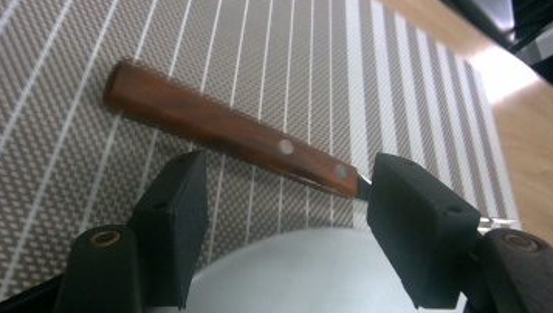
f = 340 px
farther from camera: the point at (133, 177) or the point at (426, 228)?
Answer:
The point at (133, 177) is farther.
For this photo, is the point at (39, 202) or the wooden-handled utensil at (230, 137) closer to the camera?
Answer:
The point at (39, 202) is nearer the lens.
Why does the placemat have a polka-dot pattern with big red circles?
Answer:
It doesn't have big red circles; the mat is patterned with pale stripes on a grey-brown weave.
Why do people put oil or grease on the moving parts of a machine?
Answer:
It reduces friction and wear so the parts move smoothly and last longer.
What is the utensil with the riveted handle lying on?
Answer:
It is lying on a striped woven mat.
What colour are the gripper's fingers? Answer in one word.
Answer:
Black
